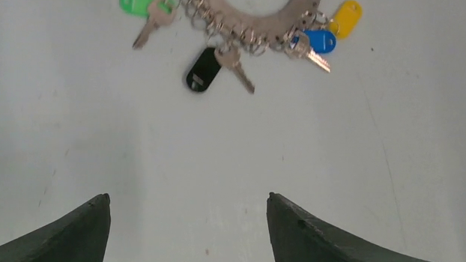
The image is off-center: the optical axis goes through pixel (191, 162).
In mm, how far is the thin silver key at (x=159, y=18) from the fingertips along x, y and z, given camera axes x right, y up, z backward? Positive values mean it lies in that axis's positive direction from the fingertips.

(-27, 150, -141)

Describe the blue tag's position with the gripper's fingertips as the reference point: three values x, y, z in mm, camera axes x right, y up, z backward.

(130, 140, -164)

